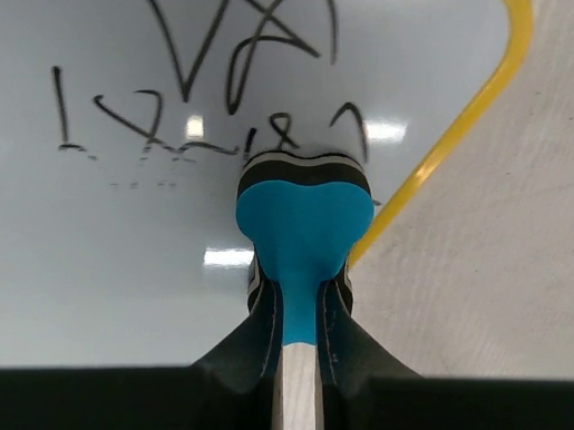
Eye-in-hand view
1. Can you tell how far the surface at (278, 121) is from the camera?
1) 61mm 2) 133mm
2) 133mm
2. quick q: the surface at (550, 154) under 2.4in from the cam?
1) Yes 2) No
2) No
